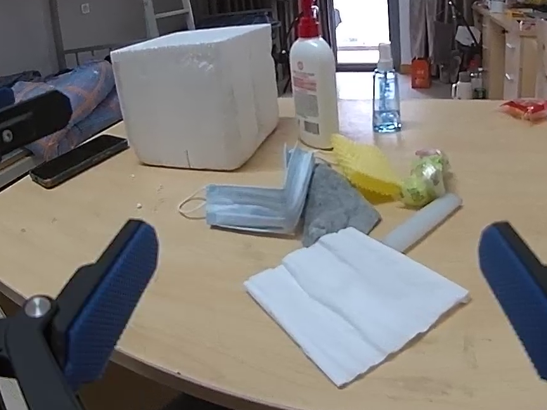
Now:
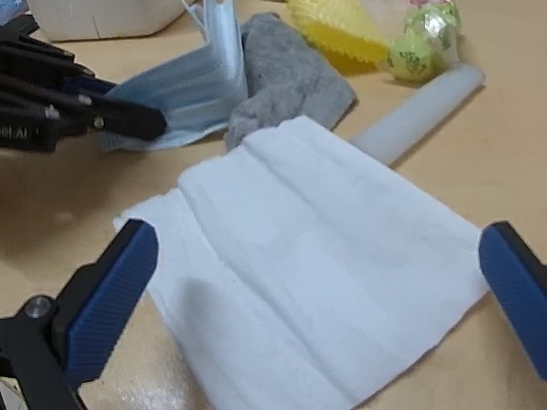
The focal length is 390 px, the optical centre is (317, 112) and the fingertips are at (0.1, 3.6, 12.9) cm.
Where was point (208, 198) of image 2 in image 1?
[301, 267]
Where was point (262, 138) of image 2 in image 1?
[328, 238]
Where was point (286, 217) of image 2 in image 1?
[343, 276]
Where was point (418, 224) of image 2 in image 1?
[414, 278]
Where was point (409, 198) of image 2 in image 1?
[410, 266]
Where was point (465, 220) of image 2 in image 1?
[441, 276]
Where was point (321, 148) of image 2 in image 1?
[362, 243]
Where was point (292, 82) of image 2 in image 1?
[341, 208]
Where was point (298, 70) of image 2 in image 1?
[345, 201]
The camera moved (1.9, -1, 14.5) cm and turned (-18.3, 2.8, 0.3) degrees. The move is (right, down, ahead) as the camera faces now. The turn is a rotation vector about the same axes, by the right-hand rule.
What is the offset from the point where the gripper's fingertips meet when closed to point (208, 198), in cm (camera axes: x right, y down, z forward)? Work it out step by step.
Same point in image 1: (301, 267)
Lens distortion: small
Corrected for the turn = (301, 267) rotated by (18.3, -2.8, -0.3) degrees = (284, 135)
Parallax in x = 284 − 208 = 76 px
Pixels from centre = 284 − 317 = -33 px
Depth = (focal length × move right − pixels from centre × move ahead) ÷ parallax = (390 × 1.9 − (-33) × 14.5) ÷ 76 = (741 − (-478.5)) ÷ 76 = 1219.5 ÷ 76 = 16.0 cm
Right of the camera ≈ -4.7 cm
Down from the camera ≈ 3.7 cm
Offset = (right, down, depth) − fingertips = (-4.7, 3.7, 16.0) − (0.1, 3.6, 12.9) = (-4.8, 0.1, 3.1) cm
Between the fingers? no
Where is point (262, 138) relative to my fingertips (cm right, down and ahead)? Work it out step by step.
Same point in image 1: (328, 238)
Lens distortion: small
Corrected for the turn = (328, 238) rotated by (18.3, -2.8, -0.3) degrees = (309, 109)
Parallax in x = 309 − 262 = 47 px
Pixels from centre = 309 − 317 = -8 px
Depth = (focal length × move right − pixels from centre × move ahead) ÷ parallax = (390 × 1.9 − (-8) × 14.5) ÷ 47 = (741 − (-116)) ÷ 47 = 857 ÷ 47 = 18.2 cm
Right of the camera = (x − centre x) × depth ÷ focal length = (262 − 317) × 18.2 ÷ 390 = -2.6 cm
Down from the camera = (y − centre y) × depth ÷ focal length = (138 − 112) × 18.2 ÷ 390 = 1.2 cm
Offset = (right, down, depth) − fingertips = (-2.6, 1.2, 18.2) − (0.1, 3.6, 12.9) = (-2.7, -2.4, 5.3) cm
Between the fingers? no
